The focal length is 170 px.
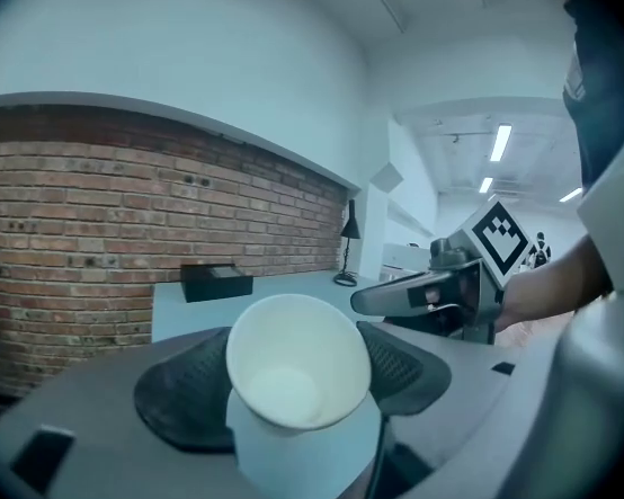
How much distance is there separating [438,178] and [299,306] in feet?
17.92

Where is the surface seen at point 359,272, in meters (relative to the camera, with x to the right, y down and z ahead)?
(0.379, 0.179, 1.328)

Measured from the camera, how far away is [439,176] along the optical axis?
12.284 feet

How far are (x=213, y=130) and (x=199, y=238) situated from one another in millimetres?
482

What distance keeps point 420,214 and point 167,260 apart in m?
3.55

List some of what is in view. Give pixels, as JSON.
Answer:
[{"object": "paper cup", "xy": [297, 364]}]

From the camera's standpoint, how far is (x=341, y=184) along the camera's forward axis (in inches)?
48.94

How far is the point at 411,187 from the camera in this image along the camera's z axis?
91.44 inches

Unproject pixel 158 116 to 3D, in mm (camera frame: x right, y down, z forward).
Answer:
(-612, -543, 411)

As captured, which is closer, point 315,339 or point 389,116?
point 315,339

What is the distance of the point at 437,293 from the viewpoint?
0.470 feet

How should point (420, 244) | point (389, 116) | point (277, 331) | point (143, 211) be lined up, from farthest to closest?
1. point (420, 244)
2. point (389, 116)
3. point (143, 211)
4. point (277, 331)

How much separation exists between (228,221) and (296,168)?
1.771 feet

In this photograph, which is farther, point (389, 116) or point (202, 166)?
point (389, 116)

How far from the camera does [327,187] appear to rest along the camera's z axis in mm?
1213

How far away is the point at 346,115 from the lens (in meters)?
1.05

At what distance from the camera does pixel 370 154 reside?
1226mm

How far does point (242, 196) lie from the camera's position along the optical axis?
770 mm
